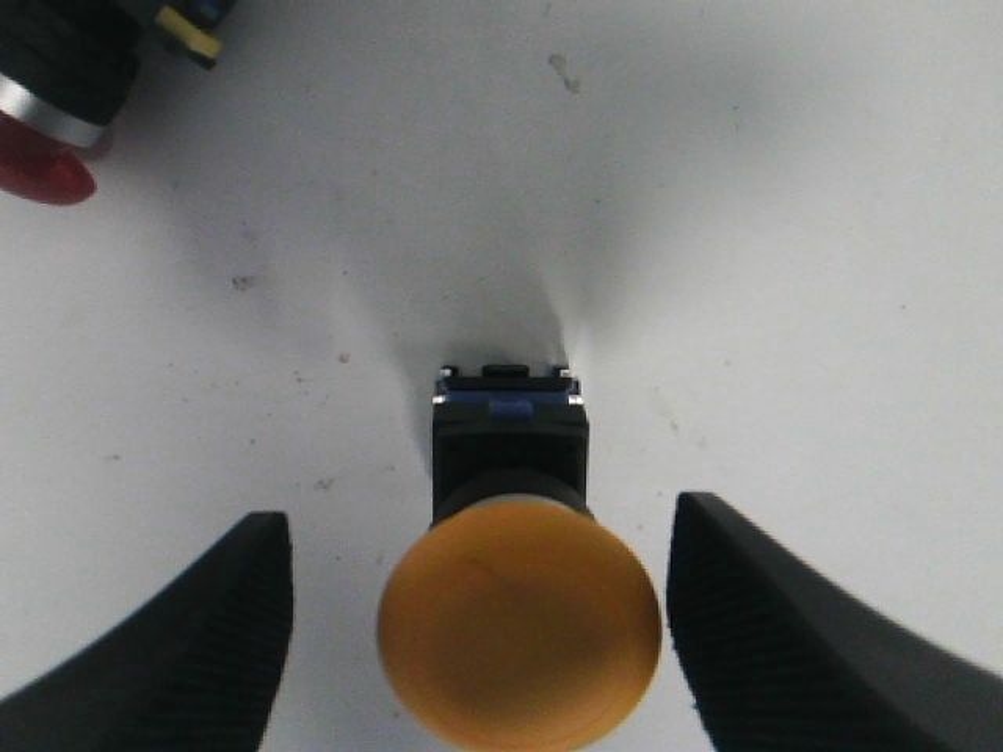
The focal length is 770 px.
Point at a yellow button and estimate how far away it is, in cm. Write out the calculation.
Location: (521, 619)
Edges: (378, 625), (660, 625)
Size in pixels = 660 - 378 = 282 px
Actual size: about 3.8 cm
Depth = focal length * actual size / size in pixels = 770 * 3.8 / 282 = 10.4 cm
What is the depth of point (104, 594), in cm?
18.9
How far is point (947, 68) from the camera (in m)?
0.16
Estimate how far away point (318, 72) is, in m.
0.16
